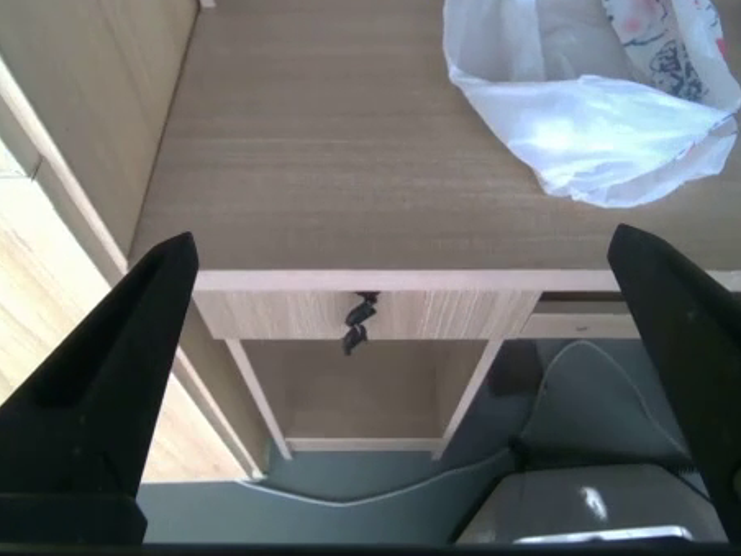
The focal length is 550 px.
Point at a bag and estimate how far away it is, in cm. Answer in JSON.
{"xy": [582, 45], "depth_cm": 50.8}
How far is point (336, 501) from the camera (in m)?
0.948
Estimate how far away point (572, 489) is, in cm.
91.7
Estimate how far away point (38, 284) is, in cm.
37.3
